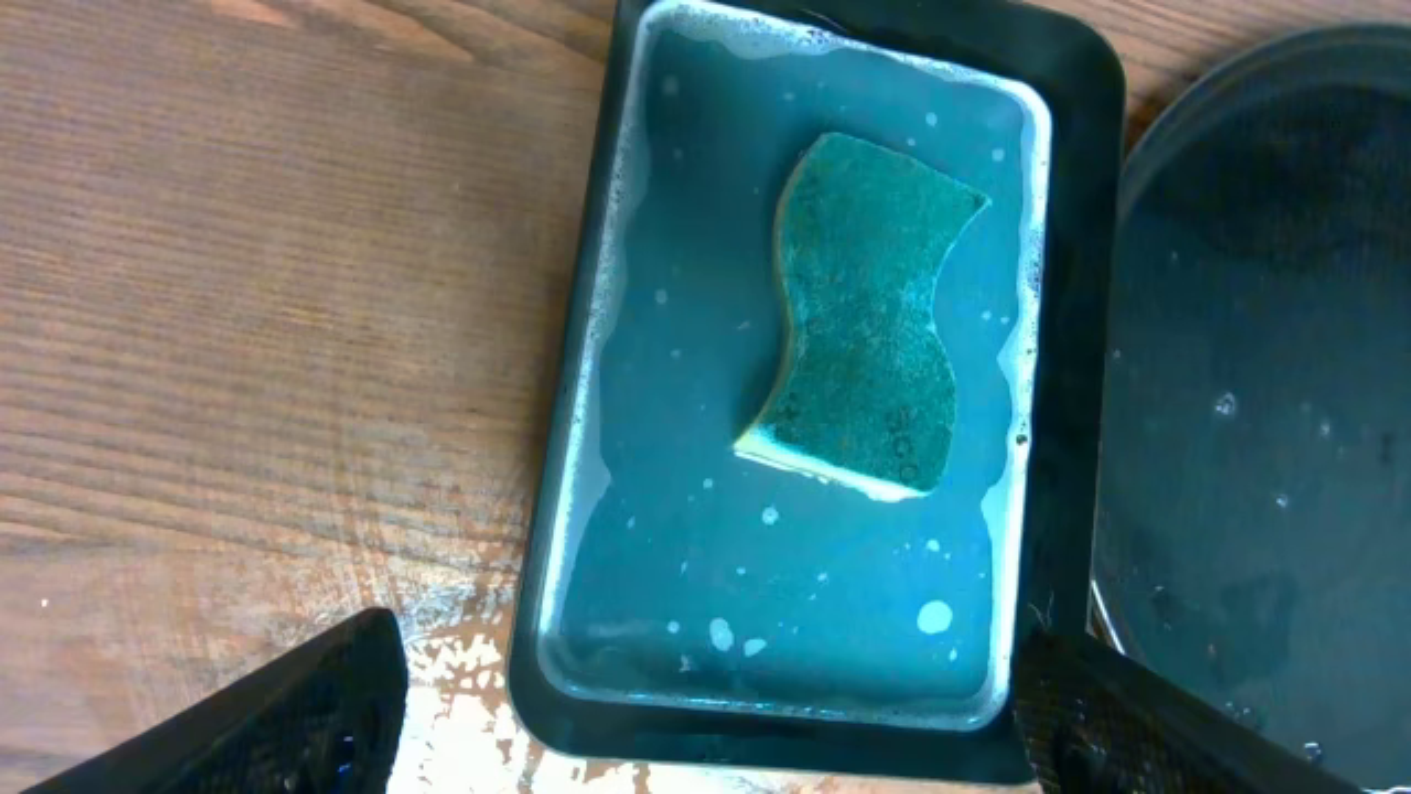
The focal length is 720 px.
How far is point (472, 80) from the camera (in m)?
0.259
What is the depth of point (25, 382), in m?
0.224
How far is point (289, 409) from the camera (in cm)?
23.7
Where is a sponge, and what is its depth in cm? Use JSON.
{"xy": [854, 422], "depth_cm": 24.1}
